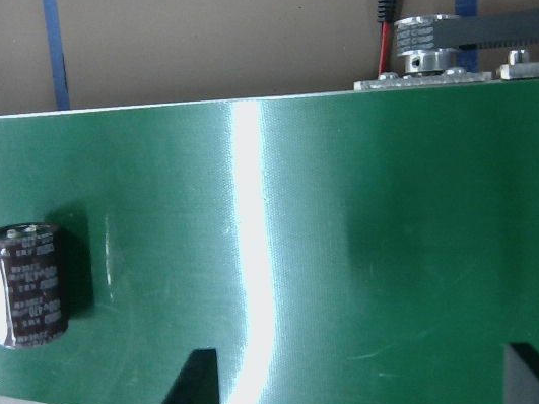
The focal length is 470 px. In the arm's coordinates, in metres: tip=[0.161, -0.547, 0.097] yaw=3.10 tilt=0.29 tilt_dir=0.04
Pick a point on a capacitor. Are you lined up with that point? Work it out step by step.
Capacitor: pixel (30, 315)
Where the gripper would land: (376, 318)
Gap right in the image ~ -0.154 m
Gap up in the image ~ -0.004 m
Image right, in the arm's axes = (cos(yaw), sin(yaw)) = (cos(3.10), sin(3.10)) = (-0.999, 0.042)
Image up, in the arm's axes = (-sin(yaw), cos(yaw)) = (-0.042, -0.999)
Move = gap right * image right + gap up * image up = -0.154 * (-0.999, 0.042) + (-0.004) * (-0.042, -0.999) = (0.154, -0.002) m
Target = tip + move = (0.161, -0.547) + (0.154, -0.002) = (0.315, -0.549) m
Distance to move = sqrt(0.154**2 + (-0.002)**2) = 0.154 m
Lined up (within 0.02 m)? 0.154 >= 0.02, so no
